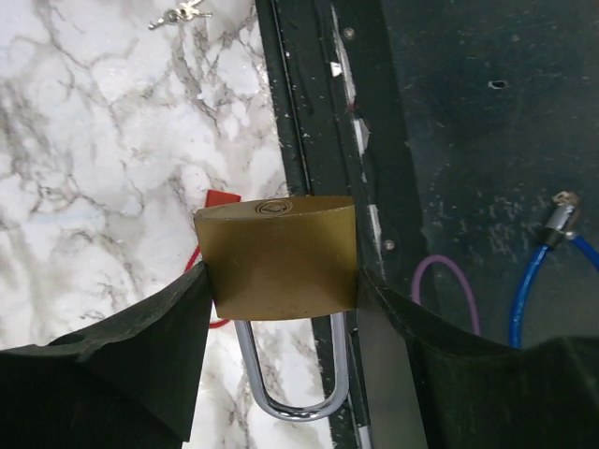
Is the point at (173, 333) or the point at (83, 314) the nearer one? The point at (173, 333)
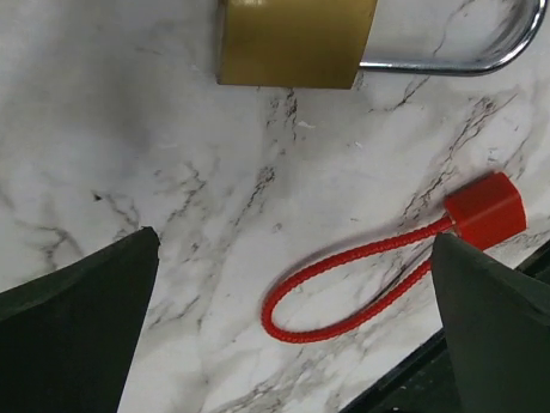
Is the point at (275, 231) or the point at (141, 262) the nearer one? The point at (141, 262)
